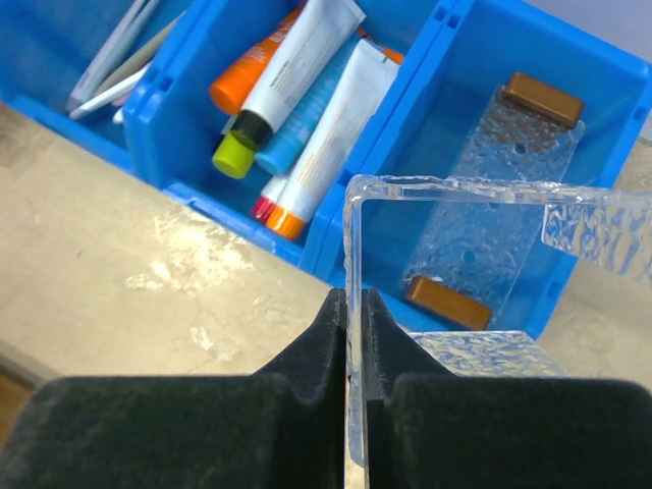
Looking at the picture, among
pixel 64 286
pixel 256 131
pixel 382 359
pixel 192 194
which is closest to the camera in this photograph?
pixel 382 359

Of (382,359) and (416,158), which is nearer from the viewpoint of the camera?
(382,359)

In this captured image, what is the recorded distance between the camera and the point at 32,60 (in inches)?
15.07

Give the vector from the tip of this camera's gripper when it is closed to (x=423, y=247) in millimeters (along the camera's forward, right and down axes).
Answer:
(175, 63, -16)

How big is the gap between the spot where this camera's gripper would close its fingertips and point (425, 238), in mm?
188

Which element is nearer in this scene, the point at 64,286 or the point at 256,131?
the point at 256,131

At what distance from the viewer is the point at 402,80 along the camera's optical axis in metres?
0.298

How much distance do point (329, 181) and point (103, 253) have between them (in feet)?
0.731

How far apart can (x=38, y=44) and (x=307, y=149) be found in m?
0.240

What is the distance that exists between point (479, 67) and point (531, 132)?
7.2cm

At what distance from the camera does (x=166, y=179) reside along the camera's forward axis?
360 mm

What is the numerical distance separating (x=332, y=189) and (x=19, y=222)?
0.319 metres

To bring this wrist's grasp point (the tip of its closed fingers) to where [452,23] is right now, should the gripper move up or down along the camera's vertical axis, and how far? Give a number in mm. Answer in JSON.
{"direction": "up", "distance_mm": 172}

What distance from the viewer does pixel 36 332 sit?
41.3 centimetres

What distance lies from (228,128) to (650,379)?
0.420 metres

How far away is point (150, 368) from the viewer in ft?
1.310

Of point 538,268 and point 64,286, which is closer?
point 538,268

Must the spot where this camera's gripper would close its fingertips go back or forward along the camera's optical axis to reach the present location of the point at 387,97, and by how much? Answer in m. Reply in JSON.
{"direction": "forward", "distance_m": 0.148}

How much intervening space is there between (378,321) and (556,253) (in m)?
0.221

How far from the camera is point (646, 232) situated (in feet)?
0.391

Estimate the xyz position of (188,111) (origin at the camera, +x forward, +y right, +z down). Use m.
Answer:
(0.343, -0.103, -0.100)

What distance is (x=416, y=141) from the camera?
39.8 cm

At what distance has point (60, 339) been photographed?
41.0 centimetres

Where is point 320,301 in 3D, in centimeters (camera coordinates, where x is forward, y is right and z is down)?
(39.4, -0.4, 5.0)

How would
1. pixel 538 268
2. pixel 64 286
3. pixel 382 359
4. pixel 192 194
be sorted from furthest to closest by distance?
1. pixel 64 286
2. pixel 192 194
3. pixel 538 268
4. pixel 382 359

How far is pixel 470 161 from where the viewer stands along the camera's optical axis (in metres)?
0.329

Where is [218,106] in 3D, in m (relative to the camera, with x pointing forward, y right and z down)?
(0.360, -0.085, -0.110)
